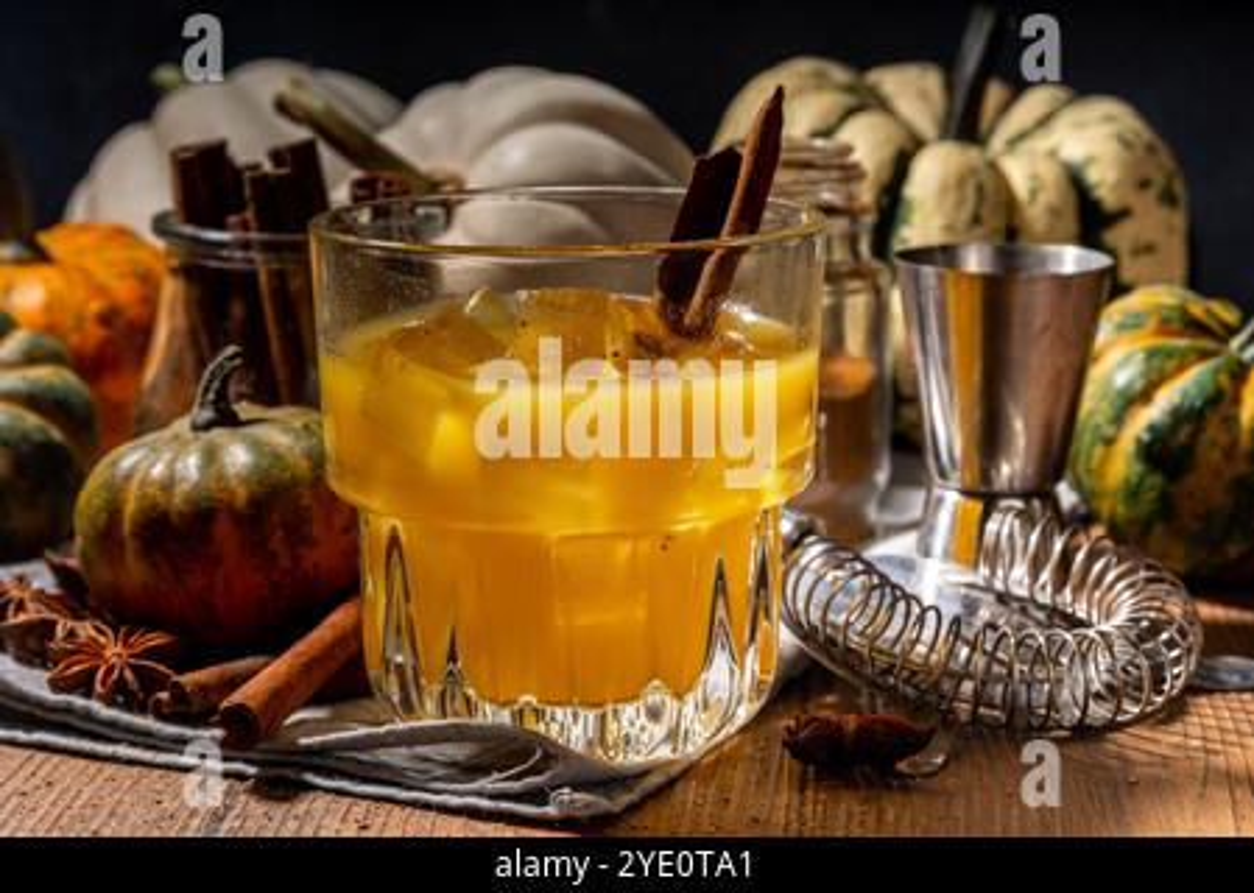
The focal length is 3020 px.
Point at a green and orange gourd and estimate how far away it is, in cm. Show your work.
Pixel: (219, 523)
Edge pixels: (79, 553), (344, 503)
Apparent size = √((344 − 79)² + (553 − 503)²) = 270 px
Physical size ≈ 5.3 cm
Depth = focal length × physical size / apparent size = 3020 × 5.3 / 270 = 59.3 cm
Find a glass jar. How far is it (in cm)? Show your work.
Pixel: (847, 344)
Edge pixels: (830, 140), (858, 542)
Apparent size = √((858 − 830)² + (542 − 140)²) = 403 px
Physical size ≈ 9.2 cm
Depth = focal length × physical size / apparent size = 3020 × 9.2 / 403 = 68.9 cm
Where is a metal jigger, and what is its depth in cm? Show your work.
Pixel: (995, 378)
Edge pixels: (967, 565), (1018, 246)
Apparent size = √((1018 − 967)² + (565 − 246)²) = 323 px
Physical size ≈ 6.6 cm
Depth = focal length × physical size / apparent size = 3020 × 6.6 / 323 = 61.7 cm
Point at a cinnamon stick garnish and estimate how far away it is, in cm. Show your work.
Pixel: (724, 219)
Edge pixels: (674, 330), (777, 87)
Apparent size = √((777 − 674)² + (330 − 87)²) = 264 px
Physical size ≈ 4.7 cm
Depth = focal length × physical size / apparent size = 3020 × 4.7 / 264 = 53.8 cm
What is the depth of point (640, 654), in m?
0.54
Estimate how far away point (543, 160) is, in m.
0.74
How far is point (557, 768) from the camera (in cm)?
52.9
